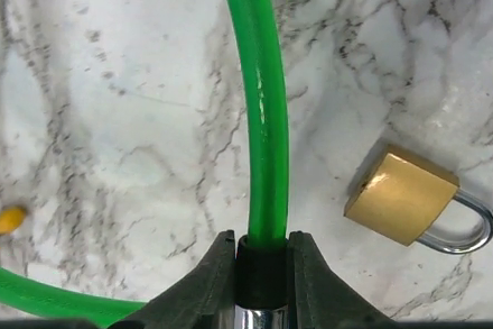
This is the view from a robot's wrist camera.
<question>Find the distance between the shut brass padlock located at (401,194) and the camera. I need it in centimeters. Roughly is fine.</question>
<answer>17 centimeters</answer>
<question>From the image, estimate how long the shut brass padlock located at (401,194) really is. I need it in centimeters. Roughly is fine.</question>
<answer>6 centimeters</answer>
